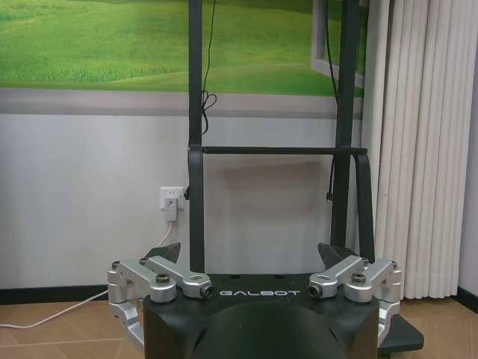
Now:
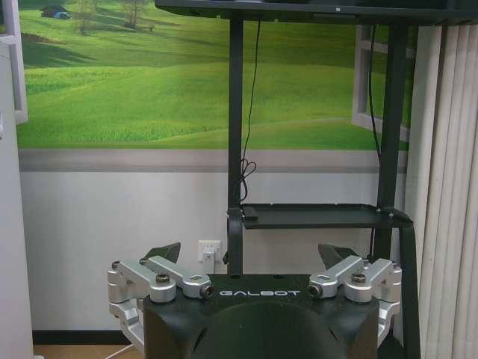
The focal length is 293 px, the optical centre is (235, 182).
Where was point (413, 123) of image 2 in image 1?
[367, 70]
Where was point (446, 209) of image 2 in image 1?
[397, 146]
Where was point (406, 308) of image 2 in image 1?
[363, 234]
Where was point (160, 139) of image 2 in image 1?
[118, 80]
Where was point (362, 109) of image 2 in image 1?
[320, 55]
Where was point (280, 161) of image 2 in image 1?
[242, 106]
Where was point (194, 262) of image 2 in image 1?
[156, 211]
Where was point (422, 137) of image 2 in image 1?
[375, 77]
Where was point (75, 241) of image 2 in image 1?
[25, 191]
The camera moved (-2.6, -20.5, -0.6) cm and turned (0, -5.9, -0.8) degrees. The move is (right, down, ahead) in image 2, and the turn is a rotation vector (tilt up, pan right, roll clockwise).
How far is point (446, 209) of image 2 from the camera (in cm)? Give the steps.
Match in image 1: (397, 146)
Lens distortion: small
Corrected for the turn = (397, 146) rotated by (0, 5.9, 0.8) degrees = (439, 146)
Shift in y = 146 − 209 = -63 px
Pixels from centre = 146 − 182 = -36 px
Depth = (focal length × move down − pixels from centre × move ahead) ÷ shift = (293 × (-20.5) − (-36) × (-0.6)) ÷ (-63) = (-6006.5 − 21.6) ÷ (-63) = -6028.1 ÷ (-63) = 95.7 cm
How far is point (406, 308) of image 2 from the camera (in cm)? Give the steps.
Match in image 1: (363, 234)
Lens distortion: small
Corrected for the turn = (363, 234) rotated by (0, 5.9, 0.8) degrees = (400, 239)
Shift in y = 239 − 308 = -69 px
Pixels from centre = 239 − 182 = 57 px
Depth = (focal length × move down − pixels from centre × move ahead) ÷ shift = (293 × (-20.5) − 57 × (-0.6)) ÷ (-69) = (-6006.5 − (-34.2)) ÷ (-69) = -5972.3 ÷ (-69) = 86.6 cm
